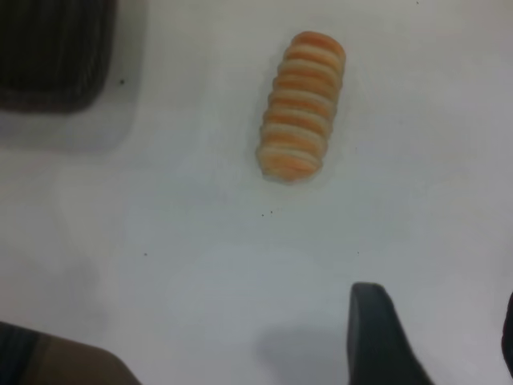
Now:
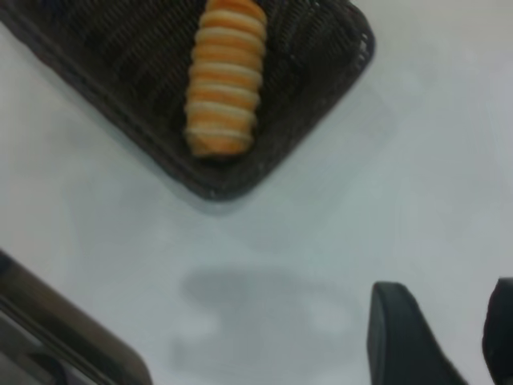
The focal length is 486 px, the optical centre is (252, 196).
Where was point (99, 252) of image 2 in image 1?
[34, 268]
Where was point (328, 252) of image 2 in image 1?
[251, 181]
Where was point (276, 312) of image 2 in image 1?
[224, 255]
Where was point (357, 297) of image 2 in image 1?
[296, 210]
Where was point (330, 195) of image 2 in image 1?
[233, 129]
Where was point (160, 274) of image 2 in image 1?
[100, 265]
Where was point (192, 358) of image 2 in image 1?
[160, 329]
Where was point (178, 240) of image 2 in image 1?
[105, 227]
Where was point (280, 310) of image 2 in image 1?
[228, 251]
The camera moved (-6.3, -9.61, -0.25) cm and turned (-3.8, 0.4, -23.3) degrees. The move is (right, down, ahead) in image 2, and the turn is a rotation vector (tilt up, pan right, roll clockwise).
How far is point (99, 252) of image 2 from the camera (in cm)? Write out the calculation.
In image 1: (34, 268)
Lens distortion: small
Without the rotation = (34, 268) rotated by (3.8, -0.4, 23.3) degrees = (26, 144)
Disparity in y = 144 − 252 = -108 px
Pixels from centre = 144 − 196 = -52 px
Depth = (focal length × move down − pixels from centre × move ahead) / disparity = (486 × (-9.61) − (-52) × (-0.25)) / (-108) = (-4670.46 − 13) / (-108) = -4683.46 / (-108) = 43.4 cm
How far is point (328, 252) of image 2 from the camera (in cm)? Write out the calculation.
In image 1: (251, 181)
Lens distortion: small
Without the rotation = (251, 181) rotated by (3.8, -0.4, 23.3) degrees = (260, 150)
Disparity in y = 150 − 252 = -102 px
Pixels from centre = 150 − 196 = -46 px
Depth = (focal length × move down − pixels from centre × move ahead) / disparity = (486 × (-9.61) − (-46) × (-0.25)) / (-102) = (-4670.46 − 11.5) / (-102) = -4681.96 / (-102) = 45.9 cm
